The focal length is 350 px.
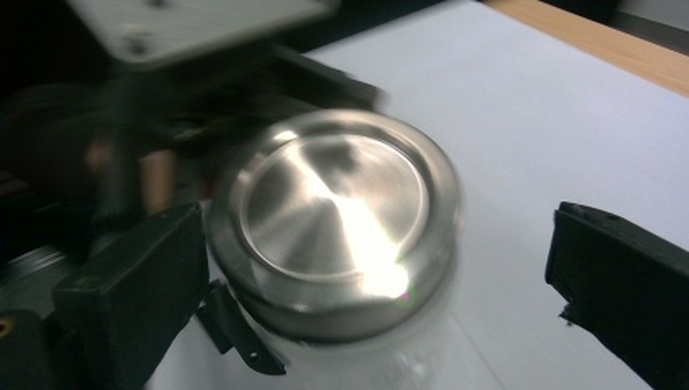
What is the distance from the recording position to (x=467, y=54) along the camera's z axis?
42.6 cm

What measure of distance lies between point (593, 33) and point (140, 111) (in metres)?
0.531

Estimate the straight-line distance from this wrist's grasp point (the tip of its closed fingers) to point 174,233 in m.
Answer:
0.059

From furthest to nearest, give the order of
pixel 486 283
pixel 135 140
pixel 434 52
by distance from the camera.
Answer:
pixel 434 52 → pixel 486 283 → pixel 135 140

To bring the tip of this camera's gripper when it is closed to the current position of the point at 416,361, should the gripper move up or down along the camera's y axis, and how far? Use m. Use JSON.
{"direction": "down", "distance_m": 0.092}

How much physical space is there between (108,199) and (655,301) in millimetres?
146

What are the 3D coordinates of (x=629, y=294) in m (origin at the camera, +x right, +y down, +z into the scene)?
(0.057, 0.020, 0.069)

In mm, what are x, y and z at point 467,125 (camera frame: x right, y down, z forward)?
(121, -68, 343)

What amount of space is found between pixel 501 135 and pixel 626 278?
282 mm

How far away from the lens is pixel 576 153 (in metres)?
0.298

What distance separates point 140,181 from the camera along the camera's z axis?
129 millimetres

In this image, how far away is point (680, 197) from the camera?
0.254 m

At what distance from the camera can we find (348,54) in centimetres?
47.0

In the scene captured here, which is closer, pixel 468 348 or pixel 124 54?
pixel 124 54

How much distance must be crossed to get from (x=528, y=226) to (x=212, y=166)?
22.8 centimetres

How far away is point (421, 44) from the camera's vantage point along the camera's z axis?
0.457 meters

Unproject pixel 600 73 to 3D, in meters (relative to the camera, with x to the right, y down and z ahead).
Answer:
(0.266, -0.126, 0.362)

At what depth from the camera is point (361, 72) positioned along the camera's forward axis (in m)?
0.435

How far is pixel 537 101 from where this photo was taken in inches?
13.78

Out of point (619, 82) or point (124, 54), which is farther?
point (619, 82)

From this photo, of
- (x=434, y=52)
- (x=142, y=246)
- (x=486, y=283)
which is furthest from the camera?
(x=434, y=52)

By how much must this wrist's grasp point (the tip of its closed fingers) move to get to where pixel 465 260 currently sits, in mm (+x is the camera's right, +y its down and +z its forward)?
(78, 38, 138)

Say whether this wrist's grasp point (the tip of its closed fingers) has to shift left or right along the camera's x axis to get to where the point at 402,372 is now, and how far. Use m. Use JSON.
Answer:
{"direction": "right", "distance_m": 0.026}

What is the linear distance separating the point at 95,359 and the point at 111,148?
0.285 ft

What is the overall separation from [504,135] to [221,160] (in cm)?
27.6

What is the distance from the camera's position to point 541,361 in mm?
200

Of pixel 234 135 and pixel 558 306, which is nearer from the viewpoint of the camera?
pixel 234 135
